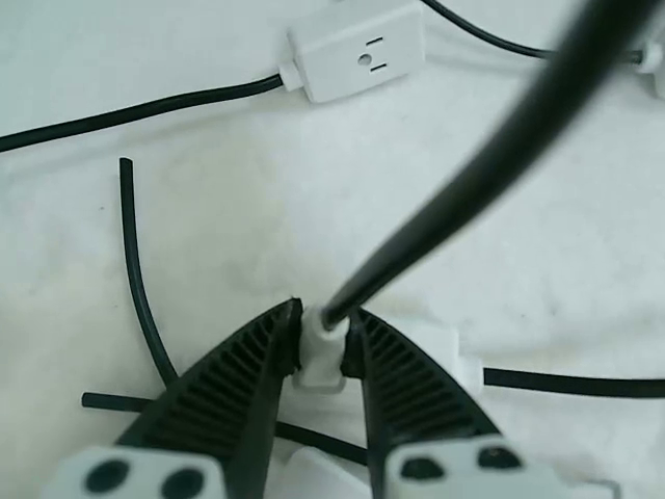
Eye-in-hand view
Give me the depth of the surface at (204, 366).
a) 16.8 cm
b) 27.8 cm
c) 10.1 cm
d) 6.1 cm
c)
Is the surface at (277, 64) nearer to the point the photo was taken from than the white plug @ (320, 359)?
a) No
b) Yes
a)
Between the surface at (129, 36) and the surface at (440, 420), which is at greater depth?
a) the surface at (129, 36)
b) the surface at (440, 420)
a)
Could you estimate how far the surface at (549, 268) is from the camera?
a) 15.7 cm
b) 3.3 cm
c) 7.2 cm
a)
By what amount is the surface at (520, 438) deeper than the surface at (410, 421)?
a) 5.5 cm
b) 4.0 cm
a)
Estimate the distance that separates the white plug @ (320, 359) and the surface at (129, 36).
a) 27.7 cm
b) 47.5 cm
c) 81.4 cm
d) 16.2 cm
d)
